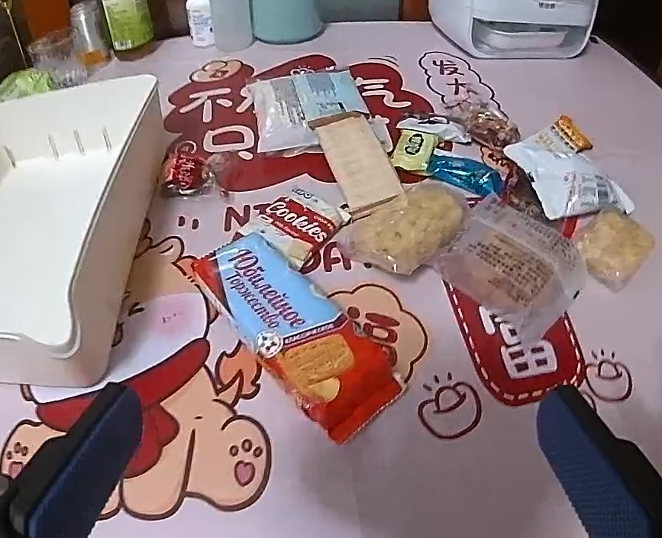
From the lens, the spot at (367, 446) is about 0.285 m away.
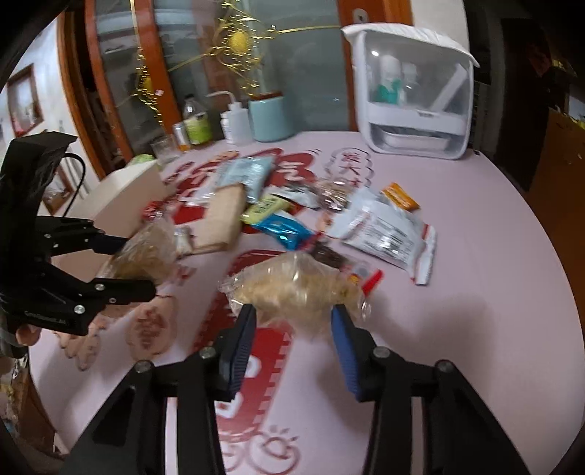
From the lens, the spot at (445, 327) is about 0.168 m away.
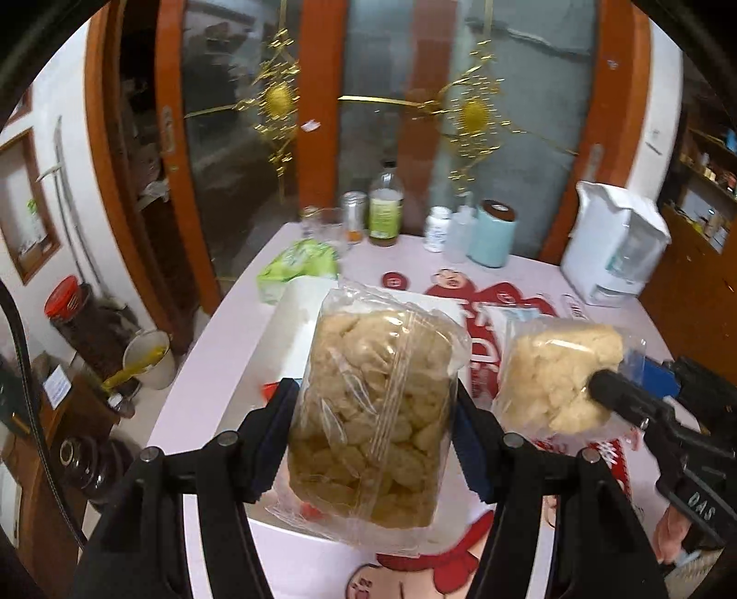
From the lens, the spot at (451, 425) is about 0.096 m away.
